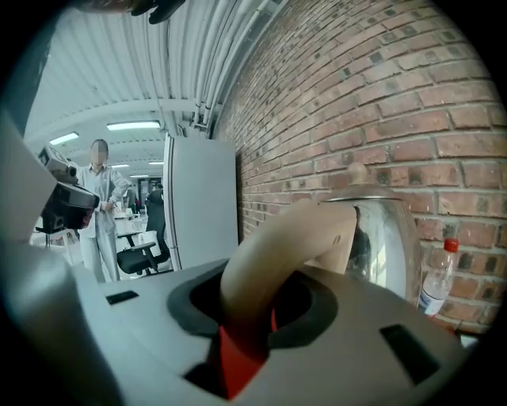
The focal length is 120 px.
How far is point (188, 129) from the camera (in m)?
2.27
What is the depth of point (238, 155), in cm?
108.4
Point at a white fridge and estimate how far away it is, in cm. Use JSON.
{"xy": [200, 168], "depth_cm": 83.1}
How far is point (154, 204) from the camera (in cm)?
119.6
